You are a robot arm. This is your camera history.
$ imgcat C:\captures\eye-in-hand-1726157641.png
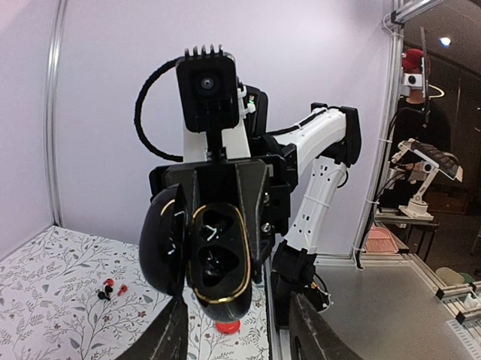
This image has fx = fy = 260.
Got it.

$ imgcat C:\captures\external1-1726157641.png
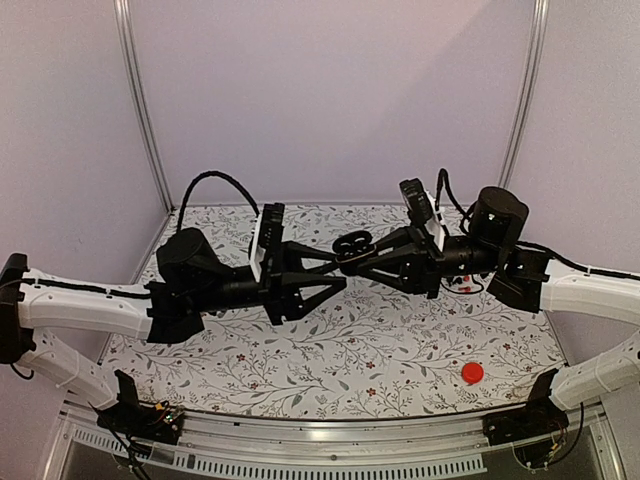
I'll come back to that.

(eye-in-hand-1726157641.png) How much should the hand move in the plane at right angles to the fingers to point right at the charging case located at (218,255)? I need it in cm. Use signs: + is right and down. -0.8, -1.9
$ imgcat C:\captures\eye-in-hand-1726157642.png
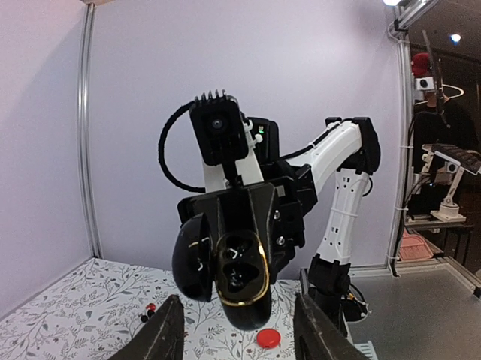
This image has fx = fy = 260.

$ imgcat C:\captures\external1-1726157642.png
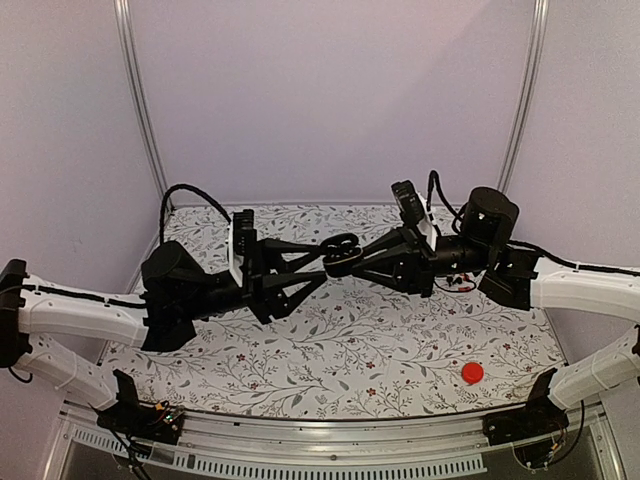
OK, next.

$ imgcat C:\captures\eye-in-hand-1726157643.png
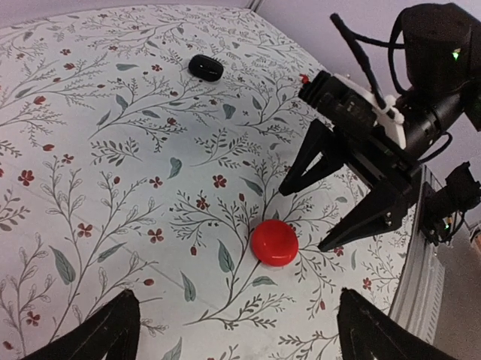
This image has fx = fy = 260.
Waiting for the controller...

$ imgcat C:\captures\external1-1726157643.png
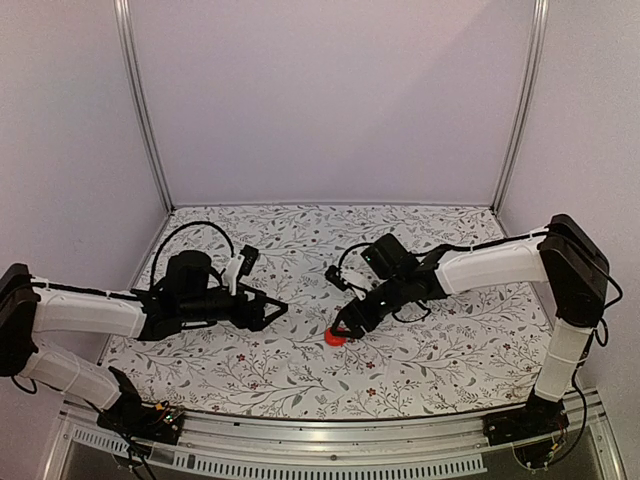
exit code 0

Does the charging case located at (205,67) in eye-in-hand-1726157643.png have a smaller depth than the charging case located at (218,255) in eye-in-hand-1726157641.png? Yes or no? no
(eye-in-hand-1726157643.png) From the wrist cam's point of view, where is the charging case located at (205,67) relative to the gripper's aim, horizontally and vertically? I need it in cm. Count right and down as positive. -5.0, -8.0
